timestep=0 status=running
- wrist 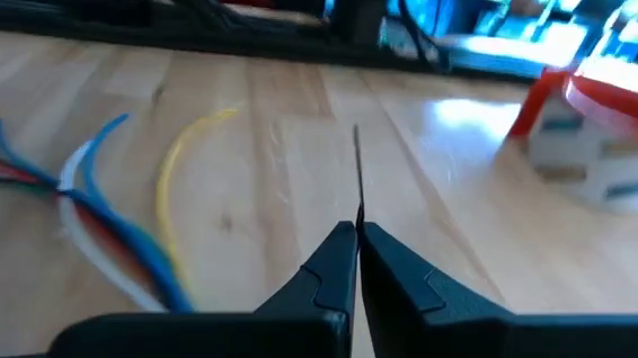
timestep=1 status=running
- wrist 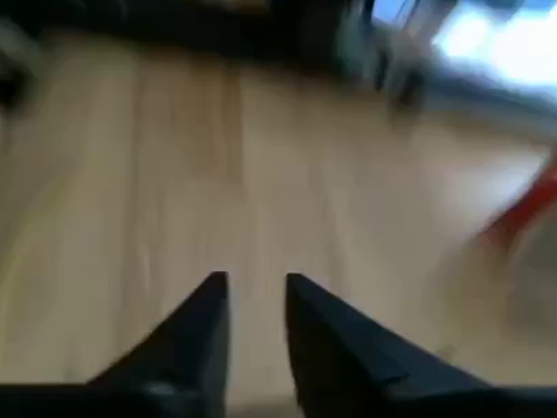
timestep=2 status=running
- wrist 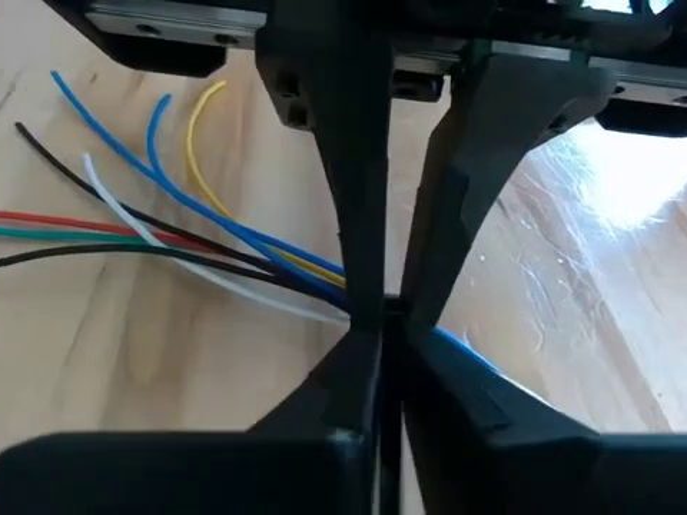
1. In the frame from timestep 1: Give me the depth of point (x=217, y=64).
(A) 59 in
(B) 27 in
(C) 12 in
(C) 12 in
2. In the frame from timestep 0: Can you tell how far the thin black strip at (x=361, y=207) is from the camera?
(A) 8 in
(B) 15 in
(A) 8 in
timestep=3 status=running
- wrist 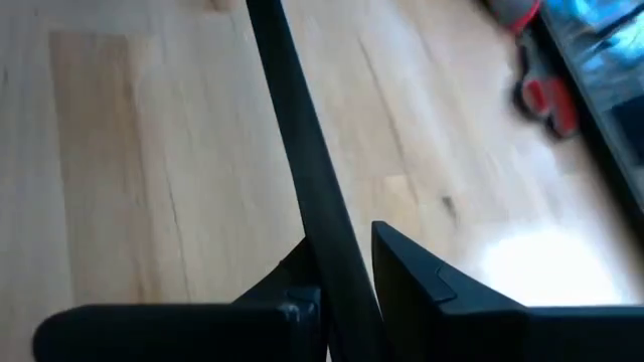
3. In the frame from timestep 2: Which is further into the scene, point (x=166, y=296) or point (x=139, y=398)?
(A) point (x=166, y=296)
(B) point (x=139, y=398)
(A) point (x=166, y=296)
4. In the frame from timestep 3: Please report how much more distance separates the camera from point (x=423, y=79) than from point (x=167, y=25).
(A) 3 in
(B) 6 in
(A) 3 in
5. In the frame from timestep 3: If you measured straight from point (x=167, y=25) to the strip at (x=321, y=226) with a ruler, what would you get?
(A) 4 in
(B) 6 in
(B) 6 in
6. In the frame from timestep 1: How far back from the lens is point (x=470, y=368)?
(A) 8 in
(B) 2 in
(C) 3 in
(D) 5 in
(A) 8 in
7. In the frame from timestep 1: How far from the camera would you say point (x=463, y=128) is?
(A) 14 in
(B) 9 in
(A) 14 in
